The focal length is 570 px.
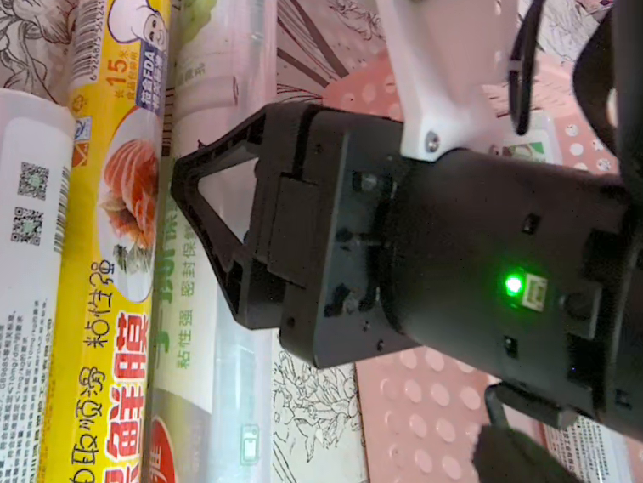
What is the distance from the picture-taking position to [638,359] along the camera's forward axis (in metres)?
0.132

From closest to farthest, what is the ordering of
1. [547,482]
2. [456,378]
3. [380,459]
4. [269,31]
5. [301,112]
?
[547,482]
[301,112]
[269,31]
[456,378]
[380,459]

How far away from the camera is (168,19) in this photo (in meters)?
0.226

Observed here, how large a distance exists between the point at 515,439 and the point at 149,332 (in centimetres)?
13.7

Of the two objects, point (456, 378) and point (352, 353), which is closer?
point (352, 353)

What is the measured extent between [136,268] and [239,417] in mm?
61

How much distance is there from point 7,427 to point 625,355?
0.506 feet

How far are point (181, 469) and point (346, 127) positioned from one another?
0.407ft

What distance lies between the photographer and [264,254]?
16.8cm

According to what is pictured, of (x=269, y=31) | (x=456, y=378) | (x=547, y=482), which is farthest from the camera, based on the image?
(x=456, y=378)

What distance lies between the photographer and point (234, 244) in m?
0.182

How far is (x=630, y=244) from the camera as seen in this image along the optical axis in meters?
0.134

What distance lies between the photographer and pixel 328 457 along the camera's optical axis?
0.318 metres

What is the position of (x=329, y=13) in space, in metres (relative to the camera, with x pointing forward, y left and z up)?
(0.364, -0.004, 0.140)

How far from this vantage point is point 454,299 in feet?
0.509

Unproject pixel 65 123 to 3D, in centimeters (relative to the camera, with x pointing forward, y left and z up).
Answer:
(18.1, 8.8, 3.7)

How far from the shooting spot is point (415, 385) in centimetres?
31.5

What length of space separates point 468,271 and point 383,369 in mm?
184

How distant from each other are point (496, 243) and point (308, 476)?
196 mm

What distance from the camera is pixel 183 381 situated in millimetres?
206

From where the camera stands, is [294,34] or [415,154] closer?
[415,154]

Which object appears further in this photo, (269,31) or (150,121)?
(269,31)

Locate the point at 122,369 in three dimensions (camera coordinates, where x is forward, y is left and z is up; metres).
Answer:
(0.193, 0.068, -0.040)
